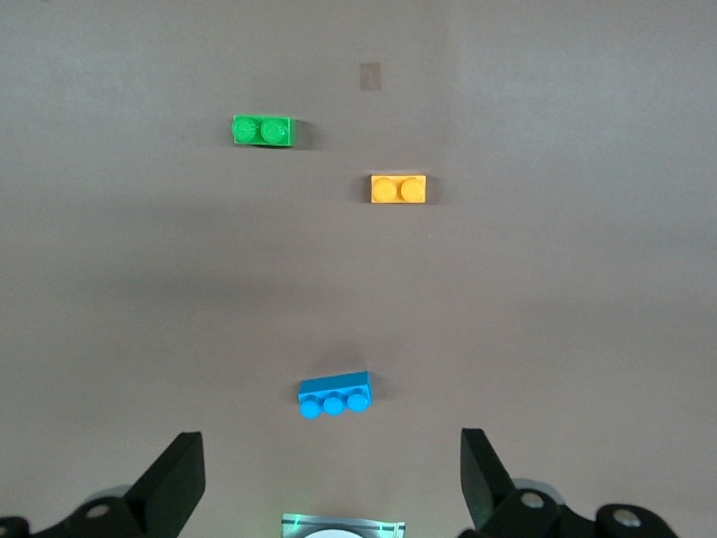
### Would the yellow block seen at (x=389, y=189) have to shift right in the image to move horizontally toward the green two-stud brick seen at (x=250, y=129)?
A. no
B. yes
A

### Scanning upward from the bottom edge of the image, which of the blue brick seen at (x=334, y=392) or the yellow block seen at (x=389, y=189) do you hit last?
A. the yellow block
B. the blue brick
A

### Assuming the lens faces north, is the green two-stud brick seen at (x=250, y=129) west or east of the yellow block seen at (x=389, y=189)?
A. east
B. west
B

